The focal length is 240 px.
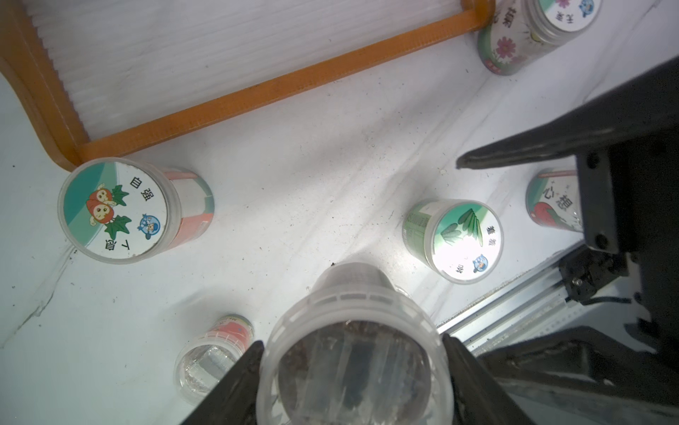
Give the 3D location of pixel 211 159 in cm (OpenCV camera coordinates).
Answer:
(-16.2, -5.9, 27.7)

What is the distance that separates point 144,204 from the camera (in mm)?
194

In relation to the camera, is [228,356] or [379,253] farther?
[379,253]

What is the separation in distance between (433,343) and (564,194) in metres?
0.33

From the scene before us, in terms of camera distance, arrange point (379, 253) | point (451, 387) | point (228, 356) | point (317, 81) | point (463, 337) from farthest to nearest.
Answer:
1. point (463, 337)
2. point (379, 253)
3. point (317, 81)
4. point (228, 356)
5. point (451, 387)

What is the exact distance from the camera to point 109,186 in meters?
0.19

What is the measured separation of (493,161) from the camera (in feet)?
0.39

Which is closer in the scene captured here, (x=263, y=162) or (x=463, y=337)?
(x=263, y=162)

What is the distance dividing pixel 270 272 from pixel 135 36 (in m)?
0.28

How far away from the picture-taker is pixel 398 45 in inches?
11.32

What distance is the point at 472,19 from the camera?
0.947 ft

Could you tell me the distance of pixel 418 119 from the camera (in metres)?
0.31

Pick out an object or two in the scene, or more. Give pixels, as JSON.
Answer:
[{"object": "seed container", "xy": [352, 368]}]

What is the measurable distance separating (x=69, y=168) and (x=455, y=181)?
42.6 centimetres

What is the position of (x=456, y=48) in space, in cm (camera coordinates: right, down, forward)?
(13.5, -20.0, 30.8)

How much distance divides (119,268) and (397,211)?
0.34 m

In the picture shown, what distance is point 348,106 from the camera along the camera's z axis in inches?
11.63

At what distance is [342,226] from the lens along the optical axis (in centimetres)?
30.9
